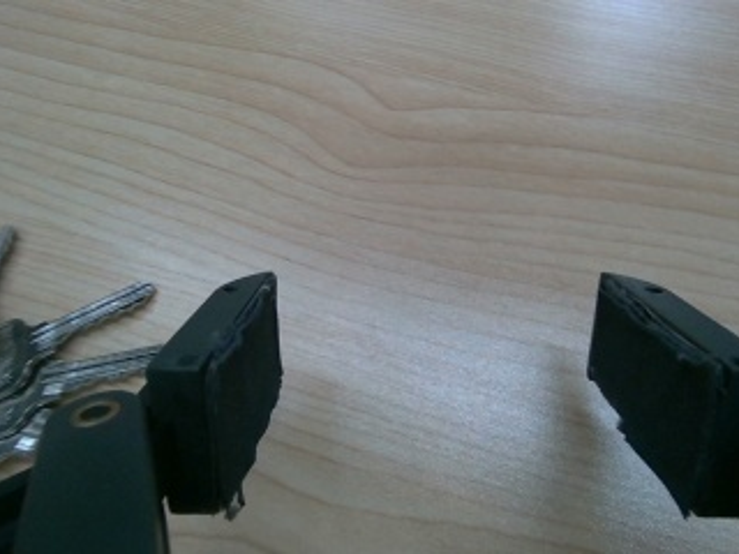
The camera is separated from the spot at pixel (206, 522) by 107 millimeters.
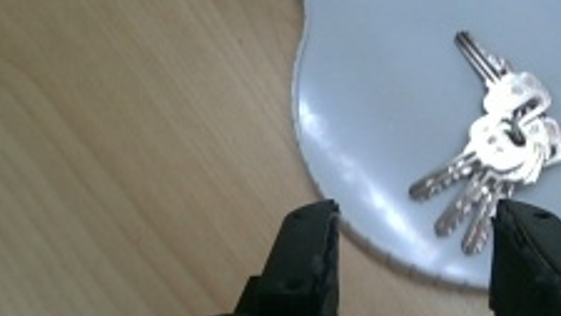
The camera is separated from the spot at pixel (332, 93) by 231 millimeters.
